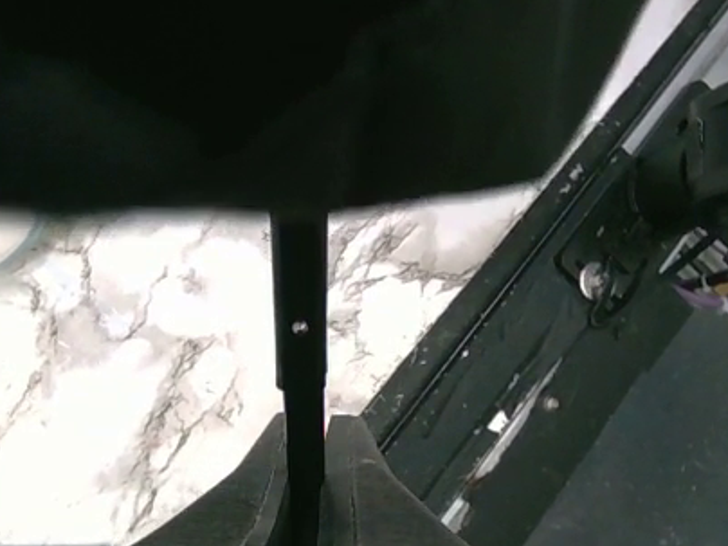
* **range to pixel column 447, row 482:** 0.484 m.
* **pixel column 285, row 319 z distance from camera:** 0.088 m.
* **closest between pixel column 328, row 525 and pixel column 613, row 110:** Pixel column 328, row 525.
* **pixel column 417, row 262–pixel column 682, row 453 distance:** 0.257 m.
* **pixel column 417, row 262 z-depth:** 0.499 m.
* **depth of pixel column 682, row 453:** 0.535 m.
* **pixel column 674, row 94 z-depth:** 0.578 m.
